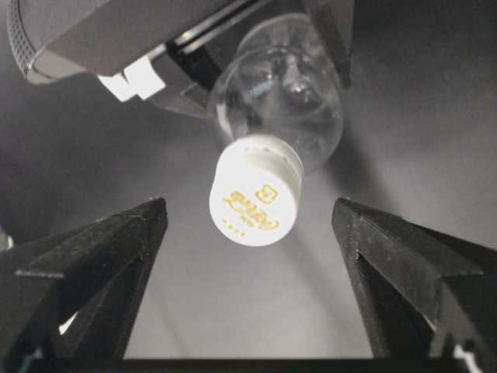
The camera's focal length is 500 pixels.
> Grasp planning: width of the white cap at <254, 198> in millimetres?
31 millimeters
